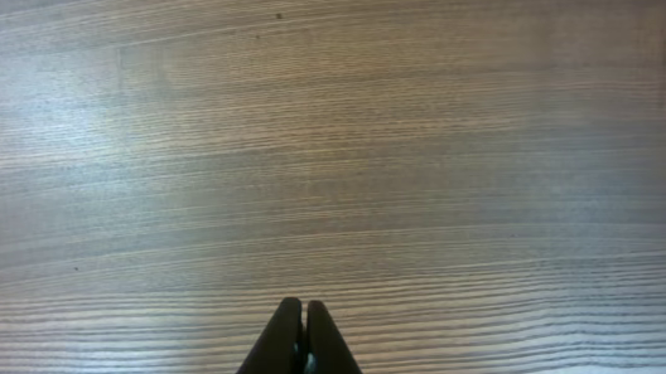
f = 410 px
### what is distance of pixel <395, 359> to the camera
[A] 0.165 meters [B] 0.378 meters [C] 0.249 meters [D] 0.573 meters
[B] 0.378 meters

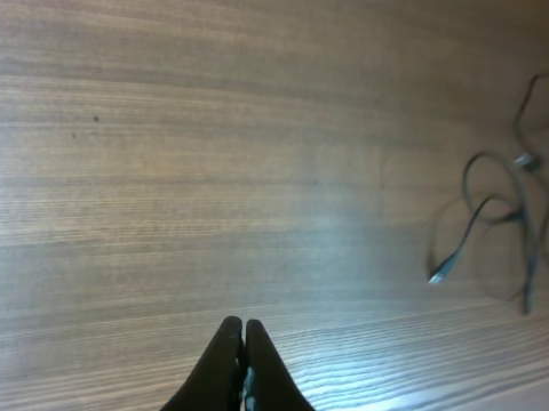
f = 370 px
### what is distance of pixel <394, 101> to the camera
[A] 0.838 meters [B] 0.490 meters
[B] 0.490 meters

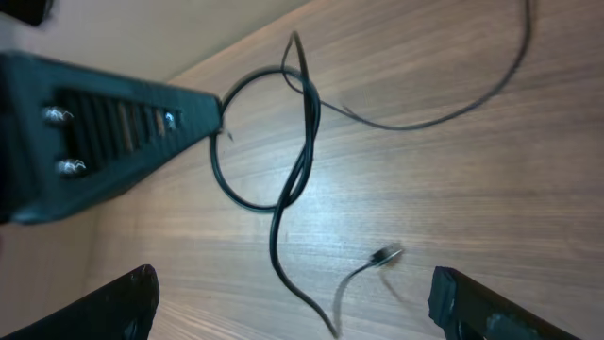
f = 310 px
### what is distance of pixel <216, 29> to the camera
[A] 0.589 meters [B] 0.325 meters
[A] 0.589 meters

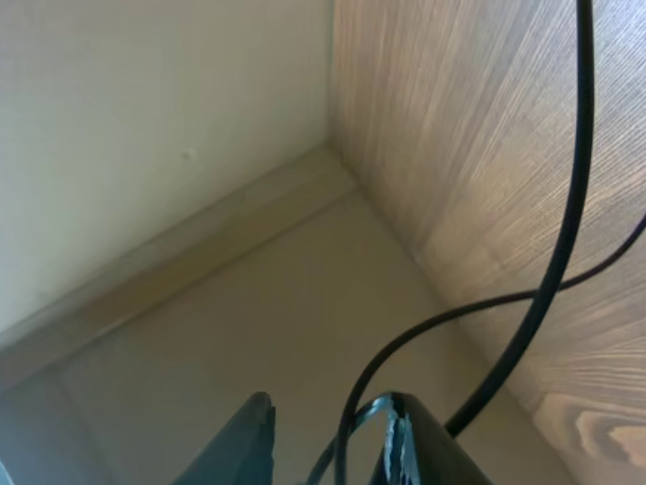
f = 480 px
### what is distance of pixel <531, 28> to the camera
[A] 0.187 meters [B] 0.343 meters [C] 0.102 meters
[B] 0.343 meters

